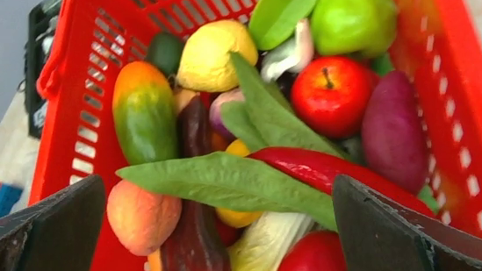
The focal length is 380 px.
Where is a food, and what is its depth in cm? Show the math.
Pixel: (333, 87)
Edges: (318, 132), (343, 56)
Size in the image = √((343 − 318)² + (132 − 56)²) = 80 px
True size ≈ 7.3 cm
Depth = focal length × true size / size in the image = 380 × 7.3 / 80 = 34.7 cm
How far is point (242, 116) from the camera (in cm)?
34.5
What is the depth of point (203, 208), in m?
0.344
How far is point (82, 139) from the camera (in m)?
0.345
